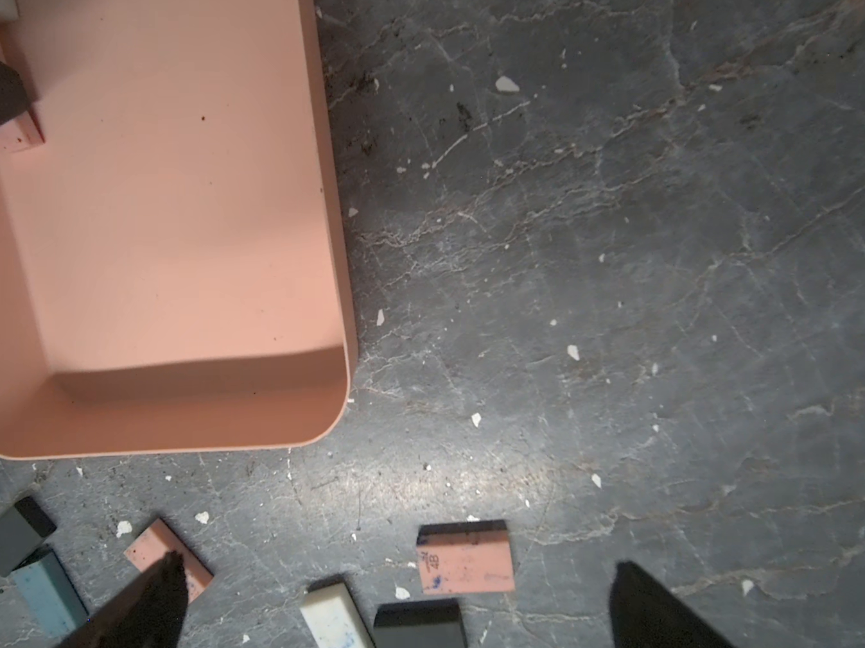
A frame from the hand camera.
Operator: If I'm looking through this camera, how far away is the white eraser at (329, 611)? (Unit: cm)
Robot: 22.3cm
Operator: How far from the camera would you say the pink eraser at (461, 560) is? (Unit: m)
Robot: 0.205m
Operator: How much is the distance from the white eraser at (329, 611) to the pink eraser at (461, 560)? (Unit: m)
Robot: 0.075m
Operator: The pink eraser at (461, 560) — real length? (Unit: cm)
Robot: 4.4cm
